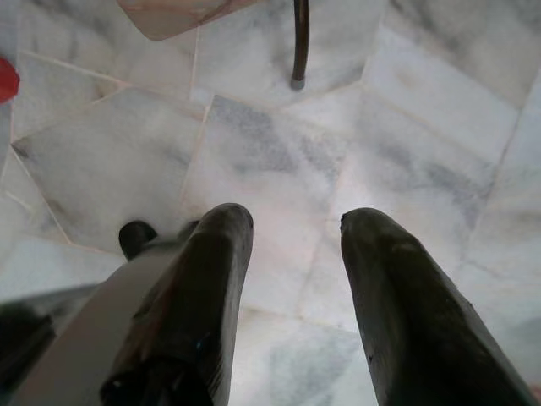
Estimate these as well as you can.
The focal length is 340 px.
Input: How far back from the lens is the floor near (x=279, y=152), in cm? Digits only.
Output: 64.6
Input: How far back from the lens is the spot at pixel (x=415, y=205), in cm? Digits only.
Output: 67.1
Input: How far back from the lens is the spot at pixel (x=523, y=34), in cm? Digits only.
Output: 65.5
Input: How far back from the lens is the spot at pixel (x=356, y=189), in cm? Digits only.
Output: 66.0
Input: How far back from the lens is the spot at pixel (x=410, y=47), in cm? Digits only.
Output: 64.3
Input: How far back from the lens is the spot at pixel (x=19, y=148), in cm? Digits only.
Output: 62.5
